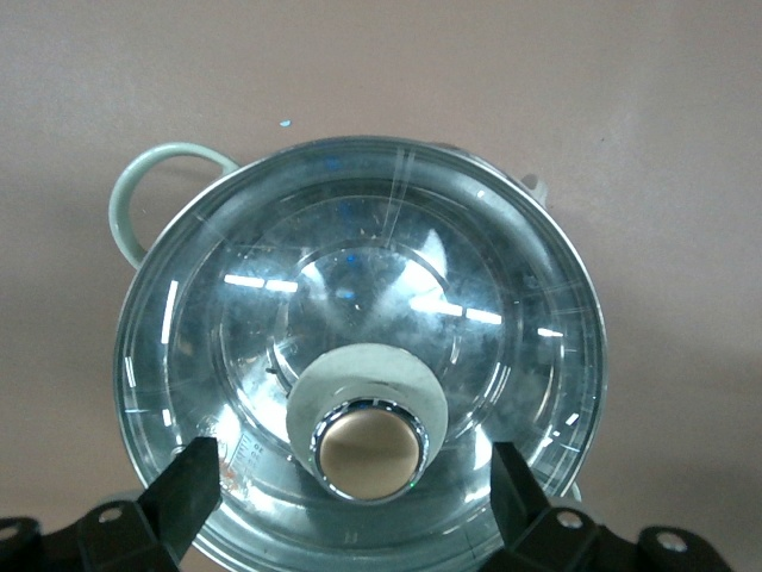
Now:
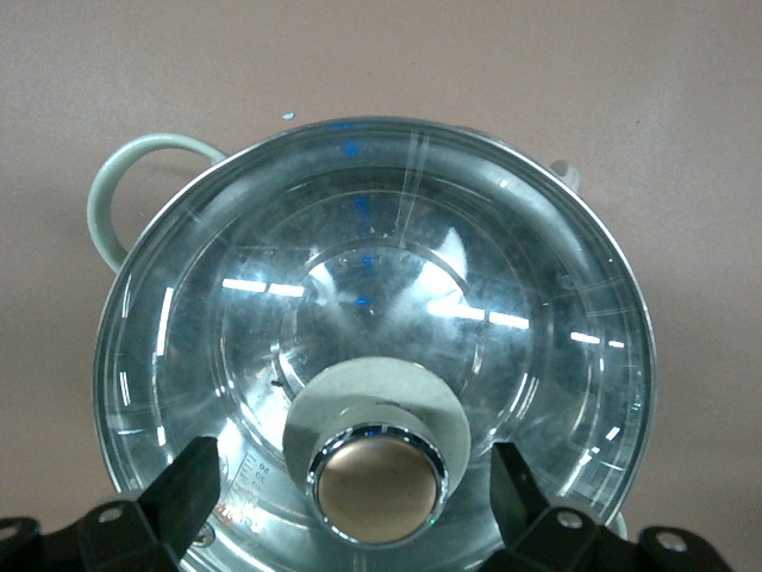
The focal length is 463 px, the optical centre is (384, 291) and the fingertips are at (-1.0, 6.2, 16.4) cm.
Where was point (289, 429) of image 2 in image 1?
[292, 405]
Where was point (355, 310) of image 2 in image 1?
[344, 304]
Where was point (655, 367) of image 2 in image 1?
[605, 357]
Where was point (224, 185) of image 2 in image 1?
[232, 193]
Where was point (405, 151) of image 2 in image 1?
[392, 165]
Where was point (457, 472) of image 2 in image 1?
[436, 443]
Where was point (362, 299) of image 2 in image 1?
[351, 295]
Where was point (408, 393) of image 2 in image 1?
[396, 375]
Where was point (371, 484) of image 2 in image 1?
[364, 449]
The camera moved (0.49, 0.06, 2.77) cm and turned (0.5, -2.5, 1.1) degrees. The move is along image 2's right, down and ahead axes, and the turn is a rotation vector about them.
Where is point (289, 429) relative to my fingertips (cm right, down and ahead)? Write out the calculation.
In image 1: (292, 405)
Lens distortion: small
With the camera's turn undone = (292, 405) rotated by (-0.5, 2.5, -1.1) degrees = (315, 410)
Shift in x = 315 - 289 = 26 px
Pixels from centre = 315 - 384 = -69 px
Depth = (focal length * move right - pixels from centre * move ahead) / shift = (463 * 0.49 - (-69) * 2.77) / 26 = (226.87 - (-191.13)) / 26 = 418 / 26 = 16.1 cm
Right of the camera = (x - centre x) * depth / focal length = (289 - 384) * 16.1 / 463 = -3.3 cm
Down from the camera = (y - centre y) * depth / focal length = (429 - 291) * 16.1 / 463 = 4.8 cm
Offset = (right, down, depth) - fingertips = (-3.3, 4.8, 16.1) - (-1.0, 6.2, 16.4) = (-2.3, -1.4, -0.3) cm
Between the fingers? maybe
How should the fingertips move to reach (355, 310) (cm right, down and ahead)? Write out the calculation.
In image 1: (344, 304)
Lens distortion: small
With the camera's turn undone = (344, 304) rotated by (-0.5, 2.5, -1.1) degrees = (365, 309)
Shift in x = 365 - 355 = 10 px
Pixels from centre = 365 - 384 = -19 px
Depth = (focal length * move right - pixels from centre * move ahead) / shift = (463 * 0.49 - (-19) * 2.77) / 10 = (226.87 - (-52.63)) / 10 = 279.5 / 10 = 27.9 cm
Right of the camera = (x - centre x) * depth / focal length = (355 - 384) * 27.9 / 463 = -1.7 cm
Down from the camera = (y - centre y) * depth / focal length = (310 - 291) * 27.9 / 463 = 1.1 cm
Offset = (right, down, depth) - fingertips = (-1.7, 1.1, 27.9) - (-1.0, 6.2, 16.4) = (-0.7, -5.1, 11.5) cm
Between the fingers? no
